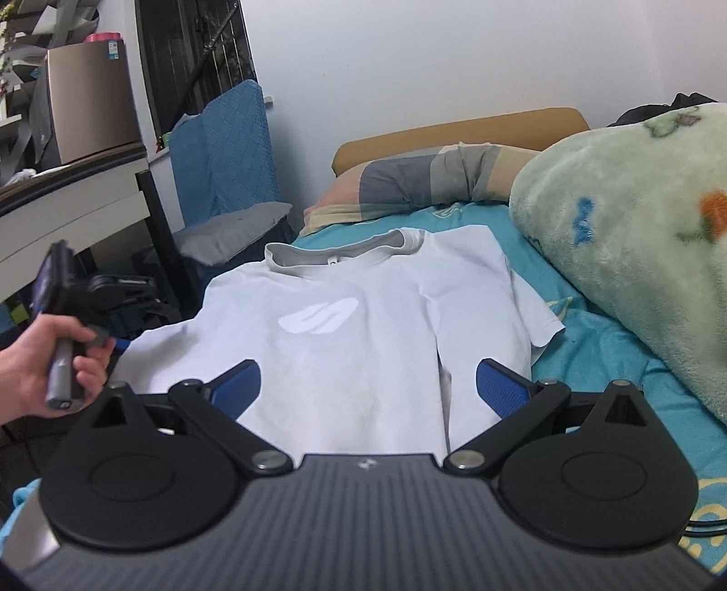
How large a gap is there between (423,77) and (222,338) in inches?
40.83

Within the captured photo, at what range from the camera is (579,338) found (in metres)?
0.27

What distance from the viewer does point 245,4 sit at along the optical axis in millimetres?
1025

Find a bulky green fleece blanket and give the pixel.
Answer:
(636, 237)

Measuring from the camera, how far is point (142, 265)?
3.920 feet

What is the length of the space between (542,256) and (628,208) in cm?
17.9

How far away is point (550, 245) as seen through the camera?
35.7cm

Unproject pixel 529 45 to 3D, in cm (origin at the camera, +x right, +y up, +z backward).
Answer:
(52.1, 76.4, -80.6)

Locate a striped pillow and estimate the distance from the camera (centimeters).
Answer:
[423, 182], 70.8 centimeters

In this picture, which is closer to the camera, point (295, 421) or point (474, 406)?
point (474, 406)

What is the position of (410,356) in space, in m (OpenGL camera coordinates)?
(0.034, -0.061, -0.270)

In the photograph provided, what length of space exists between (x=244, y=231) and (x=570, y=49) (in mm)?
1215

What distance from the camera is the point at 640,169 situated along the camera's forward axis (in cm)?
21.7

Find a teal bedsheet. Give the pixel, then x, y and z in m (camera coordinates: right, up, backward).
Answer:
(605,346), at (0.229, -0.063, -0.264)

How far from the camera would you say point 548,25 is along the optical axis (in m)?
0.74

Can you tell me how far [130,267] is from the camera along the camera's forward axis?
125.0cm

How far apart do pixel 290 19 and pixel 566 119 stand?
1.09 metres

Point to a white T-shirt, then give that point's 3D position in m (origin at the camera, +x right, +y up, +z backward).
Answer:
(355, 328), at (-0.014, -0.047, -0.338)

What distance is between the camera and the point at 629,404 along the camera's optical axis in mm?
67

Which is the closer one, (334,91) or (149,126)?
(334,91)

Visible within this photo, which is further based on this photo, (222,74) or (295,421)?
(222,74)
